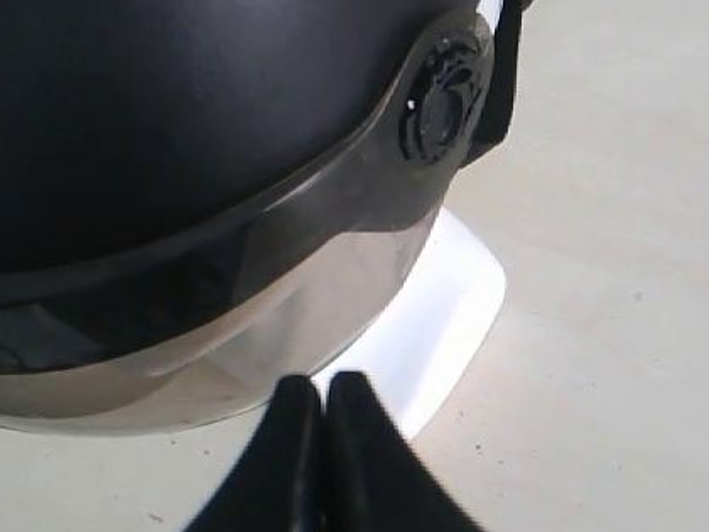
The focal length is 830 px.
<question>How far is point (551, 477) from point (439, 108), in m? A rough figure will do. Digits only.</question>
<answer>0.28</answer>
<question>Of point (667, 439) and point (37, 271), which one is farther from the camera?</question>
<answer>point (667, 439)</answer>
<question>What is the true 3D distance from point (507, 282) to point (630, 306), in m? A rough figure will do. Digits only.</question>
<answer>0.07</answer>
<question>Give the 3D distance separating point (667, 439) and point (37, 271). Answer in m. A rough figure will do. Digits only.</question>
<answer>0.34</answer>
